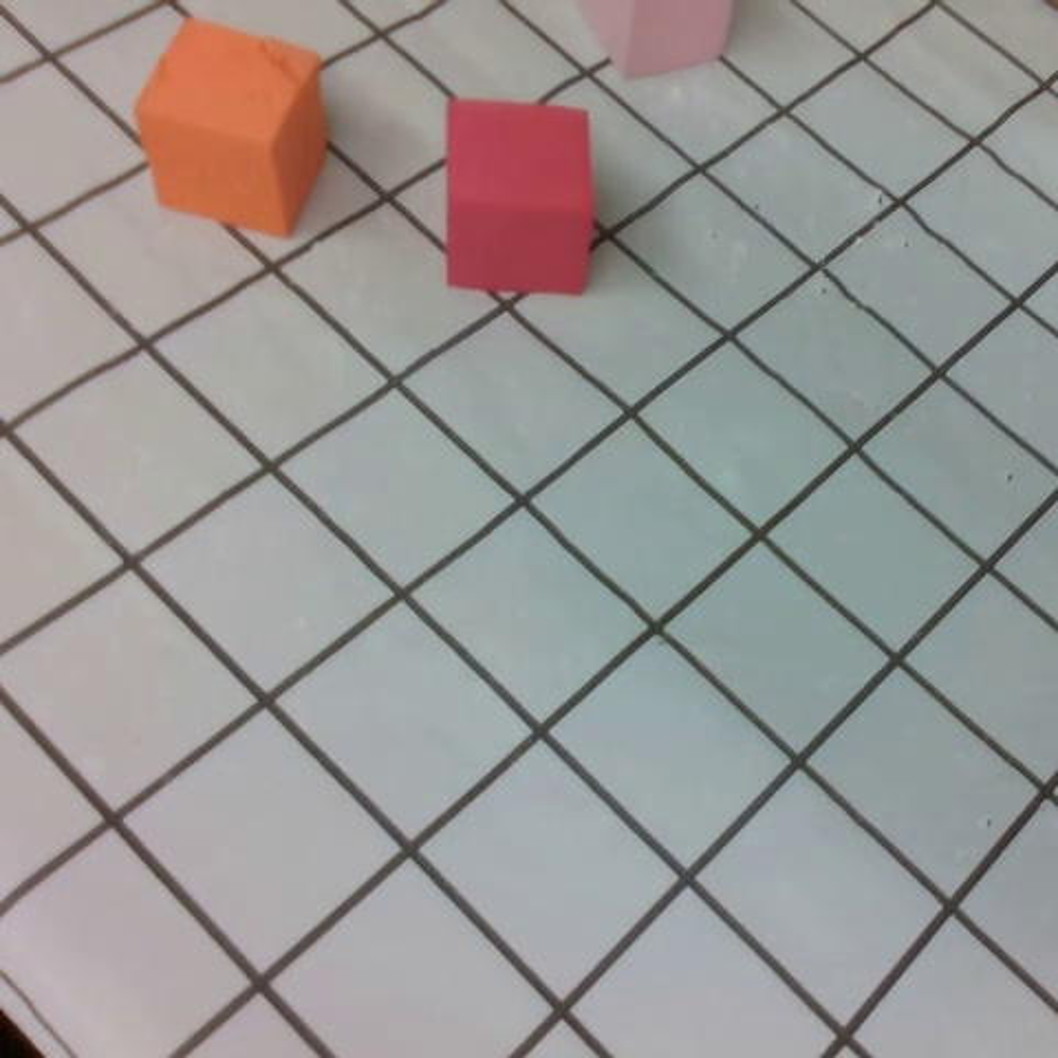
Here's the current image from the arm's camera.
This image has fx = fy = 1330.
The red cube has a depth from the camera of 13.6 inches.
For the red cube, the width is 1.4 inches.
